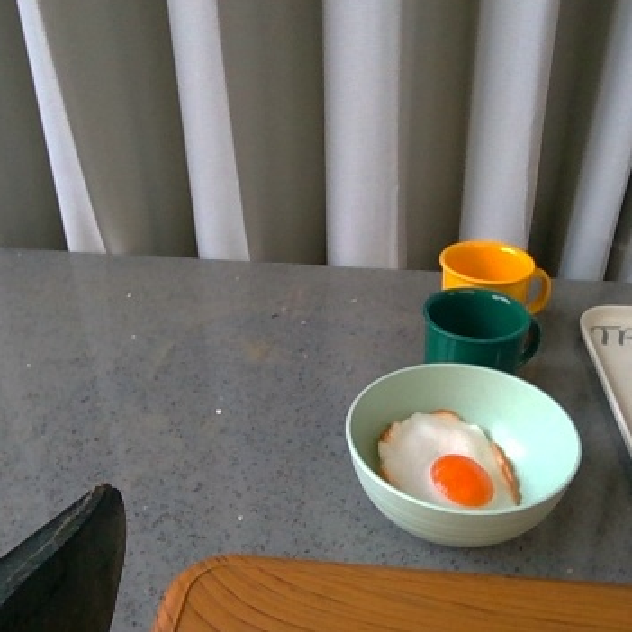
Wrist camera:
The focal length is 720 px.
How far ahead along the tool axis is the dark green mug seen at 461,339 from the TCP? 336 mm.
How far across, left or right, is the dark green mug seen at 461,339 from the jaws? Right by 69 mm.
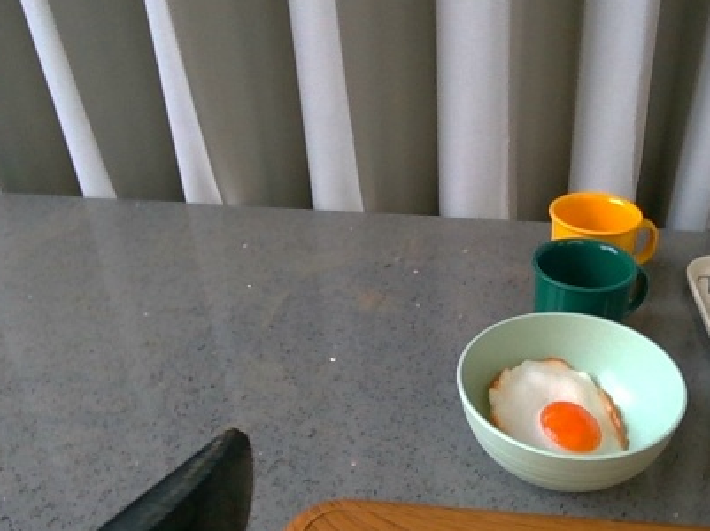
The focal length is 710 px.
How far ahead along the tool axis is the dark green mug seen at 597,294 from the TCP? 333 mm.
How far across, left or right, is the dark green mug seen at 597,294 from the jaws? Right by 85 mm.
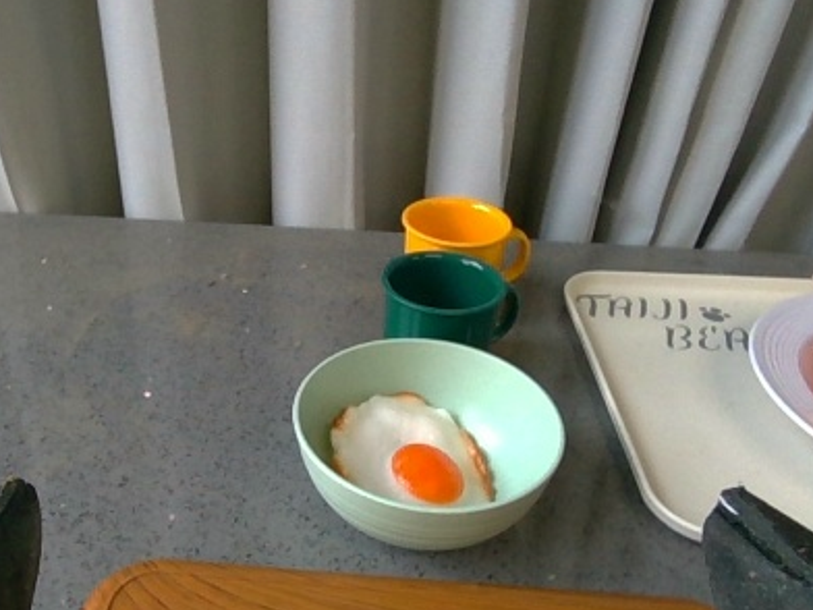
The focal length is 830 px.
How far ahead along the tool axis is the dark green mug seen at 465,287 from the TCP? 391 mm.
How far across, left or right, is the dark green mug seen at 465,287 from the jaws? Right by 102 mm.
